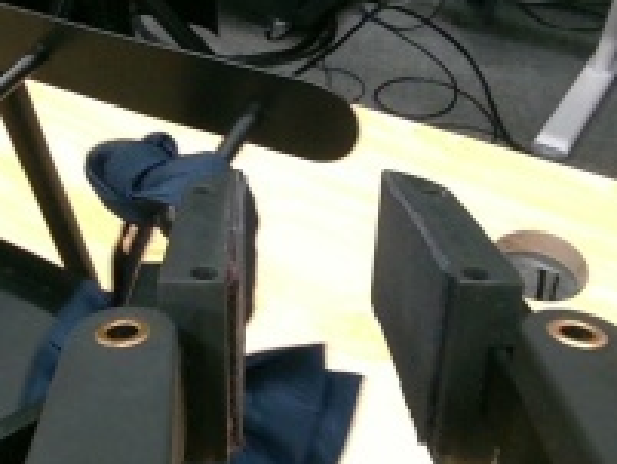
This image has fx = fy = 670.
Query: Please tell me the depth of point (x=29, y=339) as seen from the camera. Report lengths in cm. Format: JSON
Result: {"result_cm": 32.9}
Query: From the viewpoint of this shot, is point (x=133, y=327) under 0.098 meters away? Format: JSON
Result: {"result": true}
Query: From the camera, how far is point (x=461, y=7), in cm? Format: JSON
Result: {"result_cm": 182.3}
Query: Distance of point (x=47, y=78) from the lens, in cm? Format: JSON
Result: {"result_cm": 18.5}
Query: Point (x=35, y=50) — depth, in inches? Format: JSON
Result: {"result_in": 6.9}
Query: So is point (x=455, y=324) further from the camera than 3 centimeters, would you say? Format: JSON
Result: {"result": true}
